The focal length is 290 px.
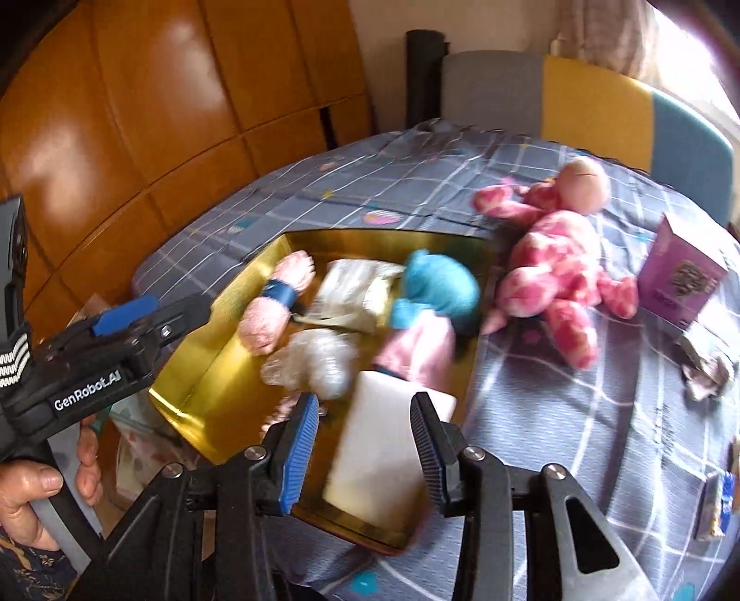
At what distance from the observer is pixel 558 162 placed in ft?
1.508

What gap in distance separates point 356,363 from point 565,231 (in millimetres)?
225

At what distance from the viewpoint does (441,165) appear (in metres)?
0.520

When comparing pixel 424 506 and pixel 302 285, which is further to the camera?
pixel 302 285

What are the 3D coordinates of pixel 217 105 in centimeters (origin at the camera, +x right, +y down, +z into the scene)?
(-48.1, -71.4, 63.4)

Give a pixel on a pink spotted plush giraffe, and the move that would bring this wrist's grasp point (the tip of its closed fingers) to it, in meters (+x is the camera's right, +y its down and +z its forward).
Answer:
(560,273), offset (0.169, -0.079, 0.071)

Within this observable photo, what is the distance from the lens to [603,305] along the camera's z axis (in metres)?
0.240

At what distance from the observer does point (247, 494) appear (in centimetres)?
5.9

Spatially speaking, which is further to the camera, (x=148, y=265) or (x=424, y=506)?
(x=148, y=265)

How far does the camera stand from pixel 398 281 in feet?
0.977

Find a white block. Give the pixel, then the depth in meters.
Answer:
[383, 448], 0.157 meters

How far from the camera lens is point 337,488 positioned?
160mm

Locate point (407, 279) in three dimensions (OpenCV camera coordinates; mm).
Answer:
(34, -33, 217)

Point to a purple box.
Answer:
[680,279]

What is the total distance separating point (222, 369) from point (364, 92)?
1412 millimetres

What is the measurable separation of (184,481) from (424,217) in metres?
0.431

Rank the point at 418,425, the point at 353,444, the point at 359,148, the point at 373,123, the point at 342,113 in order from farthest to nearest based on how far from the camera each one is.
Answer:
the point at 373,123 → the point at 342,113 → the point at 359,148 → the point at 353,444 → the point at 418,425

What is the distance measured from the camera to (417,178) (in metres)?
0.507

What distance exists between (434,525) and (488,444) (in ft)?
0.228

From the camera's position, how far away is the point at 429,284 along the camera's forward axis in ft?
0.688
